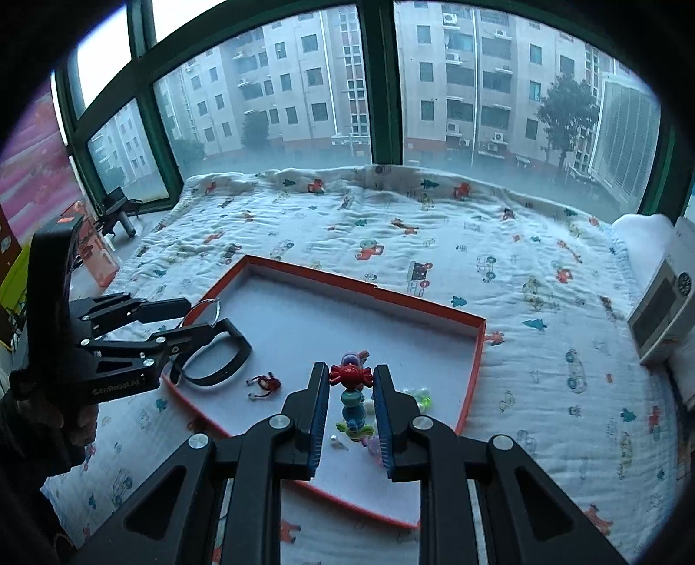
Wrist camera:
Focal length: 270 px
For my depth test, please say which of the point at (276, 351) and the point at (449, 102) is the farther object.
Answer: the point at (449, 102)
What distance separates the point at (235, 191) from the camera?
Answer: 529 mm
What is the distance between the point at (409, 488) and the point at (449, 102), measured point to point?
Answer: 527 mm
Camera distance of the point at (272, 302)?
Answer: 310 mm
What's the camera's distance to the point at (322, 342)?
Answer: 265 mm
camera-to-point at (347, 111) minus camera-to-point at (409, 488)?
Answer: 246 mm
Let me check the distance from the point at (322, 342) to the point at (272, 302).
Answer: 89 mm
